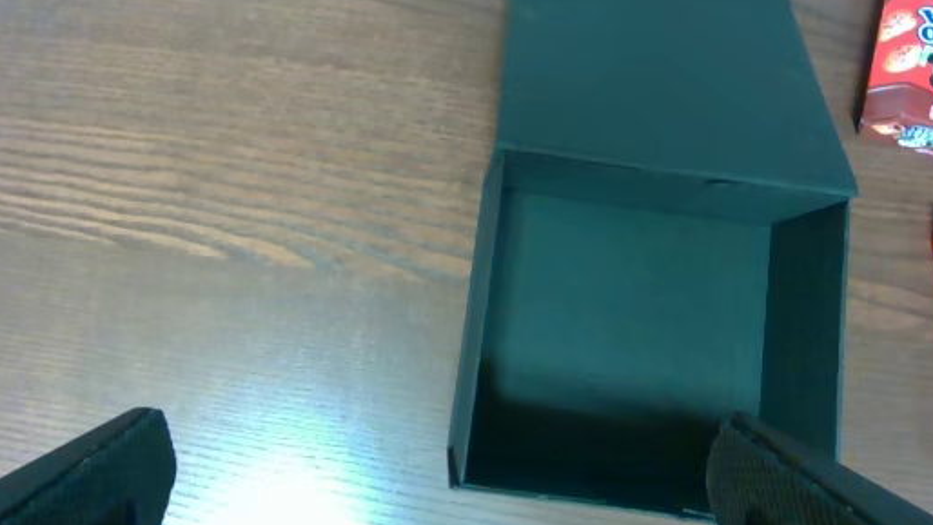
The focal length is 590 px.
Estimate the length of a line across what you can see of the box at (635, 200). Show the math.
Physical size: about 20.1 cm
Edges: (485, 182), (846, 227)
Apparent size = sqrt((846 - 485)^2 + (227 - 182)^2) = 364 px
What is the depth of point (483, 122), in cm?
40.9
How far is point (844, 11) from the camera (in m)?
0.420
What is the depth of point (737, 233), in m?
0.397
